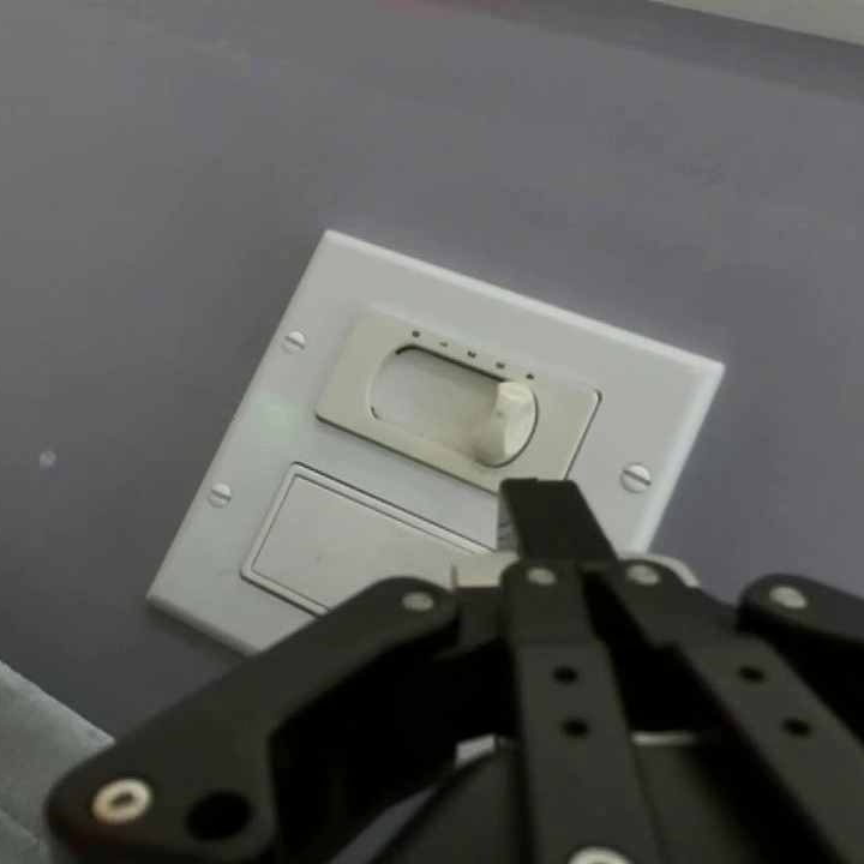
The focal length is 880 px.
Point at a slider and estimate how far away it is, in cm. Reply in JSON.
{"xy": [505, 423], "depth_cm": 20.9}
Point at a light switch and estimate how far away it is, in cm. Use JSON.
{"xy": [401, 481], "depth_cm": 21.9}
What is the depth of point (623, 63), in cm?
23.6
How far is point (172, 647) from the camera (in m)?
0.23
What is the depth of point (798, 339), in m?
0.21
